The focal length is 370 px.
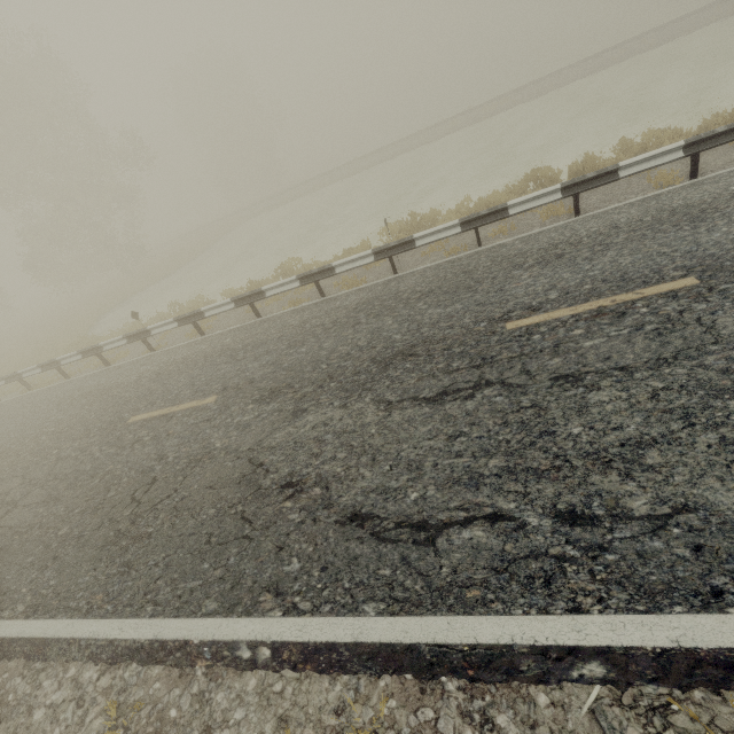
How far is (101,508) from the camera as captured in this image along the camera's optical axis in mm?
5438

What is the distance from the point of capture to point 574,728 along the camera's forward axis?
2168 mm

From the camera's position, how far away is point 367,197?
2402 cm

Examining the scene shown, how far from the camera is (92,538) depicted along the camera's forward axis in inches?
197

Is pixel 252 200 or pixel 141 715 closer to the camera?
pixel 141 715

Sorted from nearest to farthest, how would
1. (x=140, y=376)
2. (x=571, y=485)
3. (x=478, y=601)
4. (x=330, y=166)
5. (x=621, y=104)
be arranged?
(x=478, y=601)
(x=571, y=485)
(x=140, y=376)
(x=621, y=104)
(x=330, y=166)

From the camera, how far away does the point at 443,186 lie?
1806 centimetres

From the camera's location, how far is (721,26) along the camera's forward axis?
82.8 feet

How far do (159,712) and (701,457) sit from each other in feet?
16.2

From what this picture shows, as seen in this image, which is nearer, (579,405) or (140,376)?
(579,405)

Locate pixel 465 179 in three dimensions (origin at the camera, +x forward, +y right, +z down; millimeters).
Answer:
(17469, 4667, -8925)

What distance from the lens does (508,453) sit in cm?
358

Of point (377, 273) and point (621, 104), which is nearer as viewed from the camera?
point (377, 273)

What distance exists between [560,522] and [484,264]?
5.46 meters

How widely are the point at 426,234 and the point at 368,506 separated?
6198mm

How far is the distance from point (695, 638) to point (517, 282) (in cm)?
494

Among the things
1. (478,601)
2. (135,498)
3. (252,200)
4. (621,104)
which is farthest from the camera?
(252,200)

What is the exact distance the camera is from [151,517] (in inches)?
191

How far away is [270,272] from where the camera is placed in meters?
17.3

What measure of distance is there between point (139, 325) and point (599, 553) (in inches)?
599

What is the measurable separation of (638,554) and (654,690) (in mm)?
758
